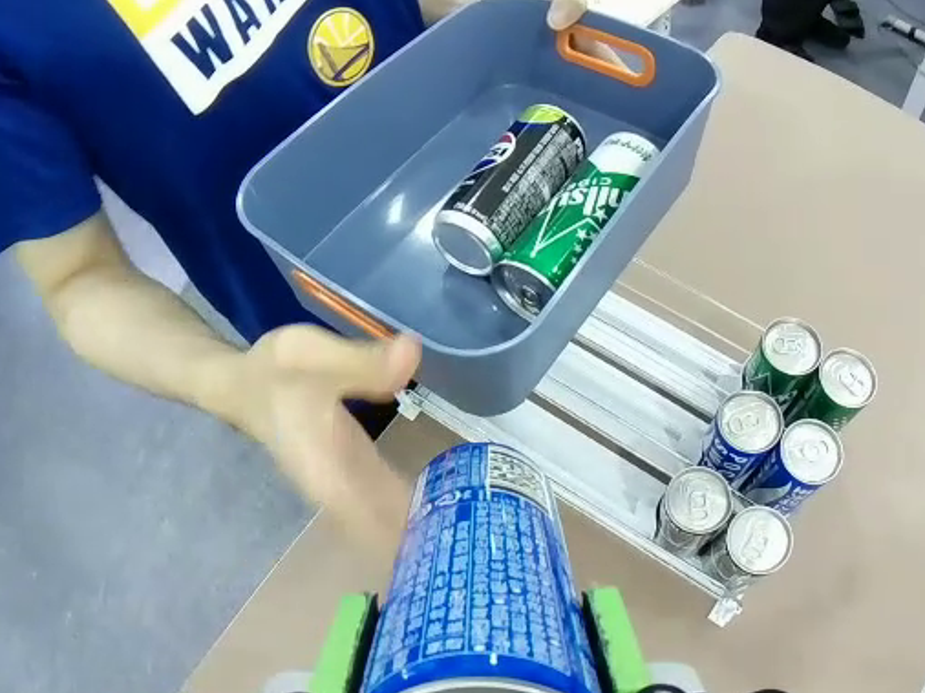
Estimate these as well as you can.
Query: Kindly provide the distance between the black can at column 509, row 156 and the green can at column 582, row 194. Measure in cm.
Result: About 5.4 cm
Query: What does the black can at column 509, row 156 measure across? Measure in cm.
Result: About 5.0 cm
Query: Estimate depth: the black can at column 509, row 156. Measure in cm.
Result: About 40.0 cm
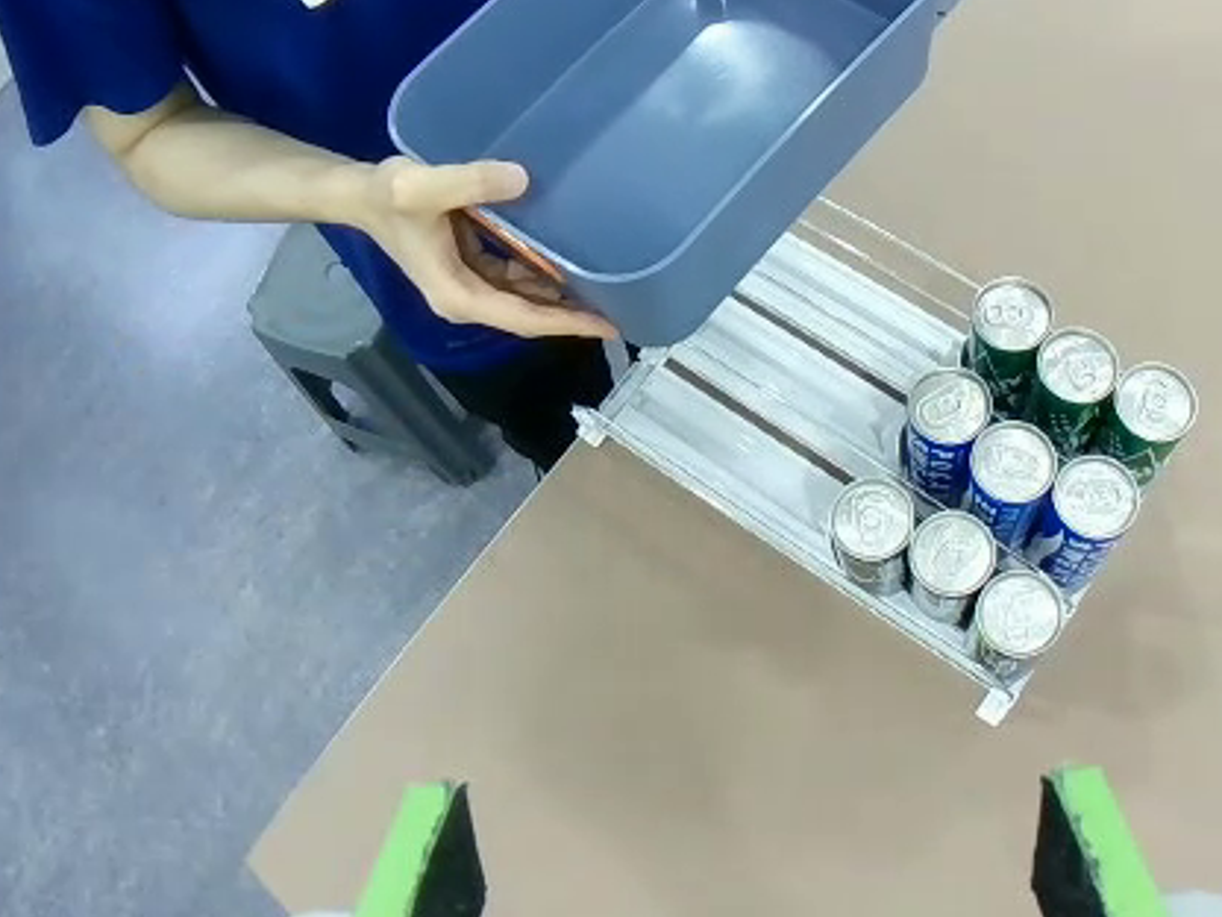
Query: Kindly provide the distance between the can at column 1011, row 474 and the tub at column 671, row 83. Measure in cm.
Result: About 31.5 cm
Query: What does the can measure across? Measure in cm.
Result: About 4.5 cm
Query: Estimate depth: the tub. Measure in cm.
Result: About 62.3 cm
